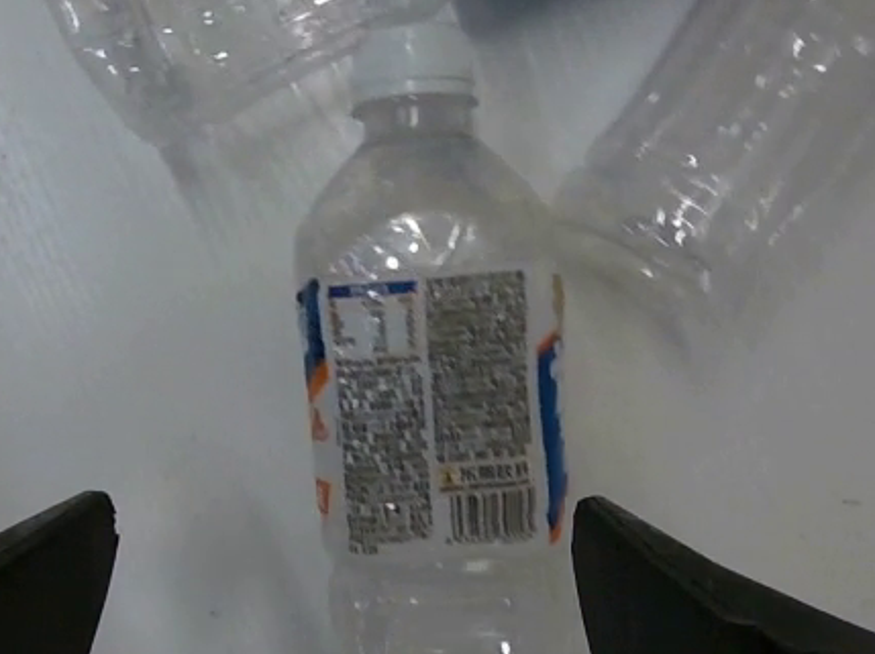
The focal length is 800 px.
To fit around the white printed label at (431,369), the fingers should spread 6.1 cm.
